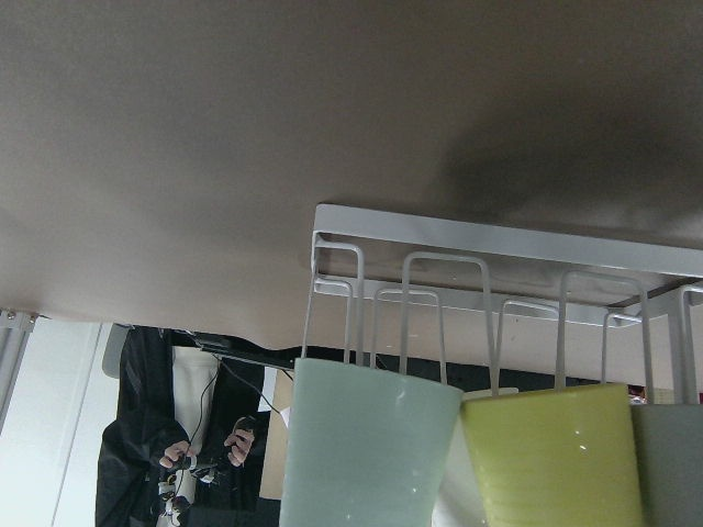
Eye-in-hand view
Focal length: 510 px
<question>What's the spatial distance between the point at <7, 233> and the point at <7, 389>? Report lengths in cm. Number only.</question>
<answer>39.2</answer>
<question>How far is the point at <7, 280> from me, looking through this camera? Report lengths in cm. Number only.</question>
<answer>50.2</answer>
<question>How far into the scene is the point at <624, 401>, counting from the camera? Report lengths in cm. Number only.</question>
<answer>21.2</answer>
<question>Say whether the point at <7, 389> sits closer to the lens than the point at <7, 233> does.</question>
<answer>nope</answer>
